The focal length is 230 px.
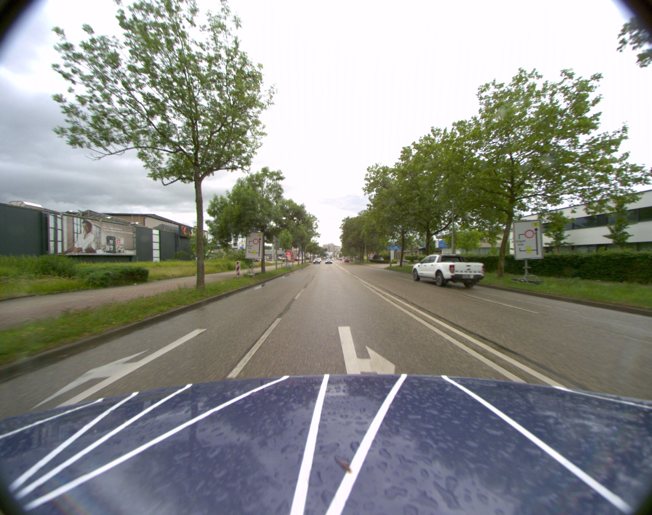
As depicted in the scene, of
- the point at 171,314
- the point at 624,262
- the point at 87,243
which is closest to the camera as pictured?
the point at 171,314

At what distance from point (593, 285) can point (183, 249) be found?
1668 inches

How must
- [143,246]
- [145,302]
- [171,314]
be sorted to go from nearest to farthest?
[171,314], [145,302], [143,246]

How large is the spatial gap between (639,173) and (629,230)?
18628 millimetres

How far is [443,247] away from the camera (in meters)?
52.7

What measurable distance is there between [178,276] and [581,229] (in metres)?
43.3

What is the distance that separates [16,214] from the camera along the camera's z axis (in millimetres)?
16077

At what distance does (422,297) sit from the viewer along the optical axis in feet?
30.9

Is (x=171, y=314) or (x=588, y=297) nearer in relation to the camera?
(x=171, y=314)

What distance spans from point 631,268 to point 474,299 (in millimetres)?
9617

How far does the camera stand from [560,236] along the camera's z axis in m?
27.9

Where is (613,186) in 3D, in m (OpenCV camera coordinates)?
(15.42, -3.96, 12.31)

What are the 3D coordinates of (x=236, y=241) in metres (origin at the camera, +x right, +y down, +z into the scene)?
(-7.93, -1.62, 19.93)

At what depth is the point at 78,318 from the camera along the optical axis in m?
5.64

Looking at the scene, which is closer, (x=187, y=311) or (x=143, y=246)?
(x=187, y=311)

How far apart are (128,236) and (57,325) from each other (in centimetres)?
2518

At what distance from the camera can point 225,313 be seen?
738cm

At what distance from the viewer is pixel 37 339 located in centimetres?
425

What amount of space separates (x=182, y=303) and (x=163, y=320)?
1.50m

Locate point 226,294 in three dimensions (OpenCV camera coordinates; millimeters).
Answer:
(-4638, 1595, 10558)

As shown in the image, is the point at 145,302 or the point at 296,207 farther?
the point at 296,207

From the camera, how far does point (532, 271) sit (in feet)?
55.8

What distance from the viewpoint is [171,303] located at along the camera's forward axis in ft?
24.6
